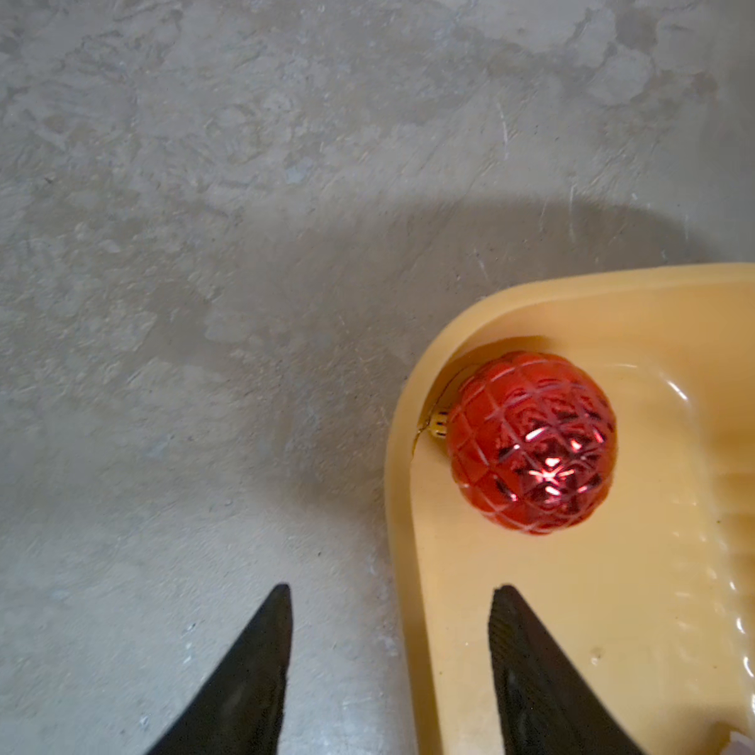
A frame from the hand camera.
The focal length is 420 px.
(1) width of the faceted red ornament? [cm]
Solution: 5.1 cm
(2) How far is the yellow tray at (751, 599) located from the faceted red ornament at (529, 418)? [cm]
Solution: 14.4 cm
